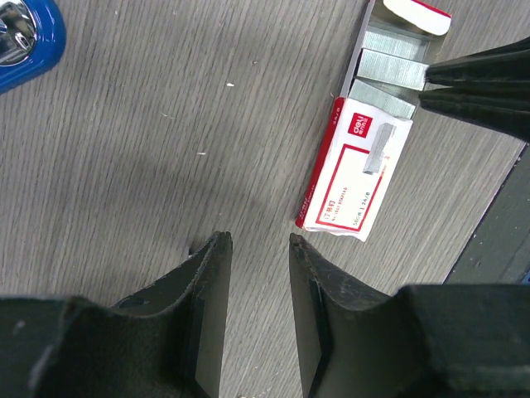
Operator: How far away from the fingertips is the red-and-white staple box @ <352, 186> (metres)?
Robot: 0.055 meters
